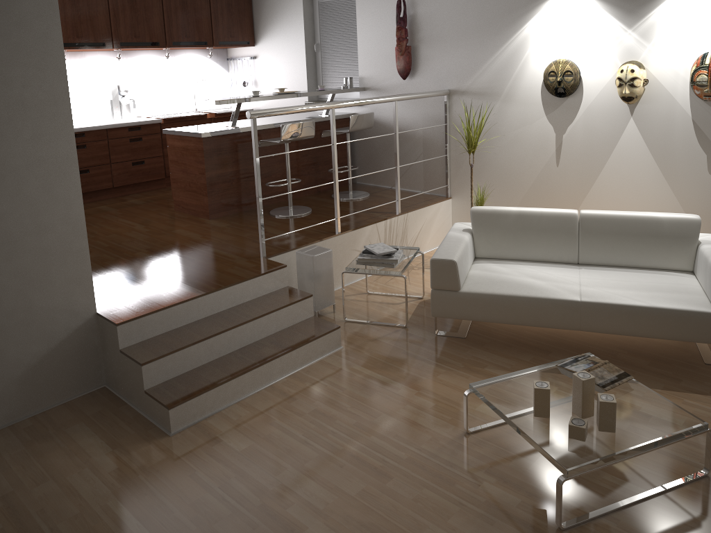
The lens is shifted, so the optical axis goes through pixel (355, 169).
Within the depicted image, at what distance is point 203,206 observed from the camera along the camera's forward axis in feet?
18.1

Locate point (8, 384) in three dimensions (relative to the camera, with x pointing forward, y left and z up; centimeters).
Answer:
(318, 181, -112)

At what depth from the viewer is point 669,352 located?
3.66 metres

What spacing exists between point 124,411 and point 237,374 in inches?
24.7

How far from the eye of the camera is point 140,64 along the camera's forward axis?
729 cm

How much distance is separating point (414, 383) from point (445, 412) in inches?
12.8

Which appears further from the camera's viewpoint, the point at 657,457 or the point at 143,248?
the point at 143,248

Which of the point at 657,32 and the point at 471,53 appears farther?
the point at 471,53

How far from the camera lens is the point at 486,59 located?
17.9 ft

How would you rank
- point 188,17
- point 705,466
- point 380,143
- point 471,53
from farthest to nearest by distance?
point 188,17 → point 380,143 → point 471,53 → point 705,466

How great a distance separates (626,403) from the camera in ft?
8.90

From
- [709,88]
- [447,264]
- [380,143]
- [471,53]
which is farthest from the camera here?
[380,143]

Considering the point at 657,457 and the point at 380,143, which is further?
the point at 380,143

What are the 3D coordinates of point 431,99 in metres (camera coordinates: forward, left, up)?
(5.94, -0.74, 0.68)

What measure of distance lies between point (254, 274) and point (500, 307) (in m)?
1.58

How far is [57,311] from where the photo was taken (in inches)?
131

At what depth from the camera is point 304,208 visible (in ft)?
18.6

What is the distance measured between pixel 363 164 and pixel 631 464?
4.40m

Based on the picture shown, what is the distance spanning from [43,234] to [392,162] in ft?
12.5

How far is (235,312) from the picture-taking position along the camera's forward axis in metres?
3.77

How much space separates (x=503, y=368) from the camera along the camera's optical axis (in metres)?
3.56

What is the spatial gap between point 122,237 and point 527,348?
10.8ft

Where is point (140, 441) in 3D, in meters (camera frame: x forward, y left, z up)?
(3.01, 1.06, -1.35)
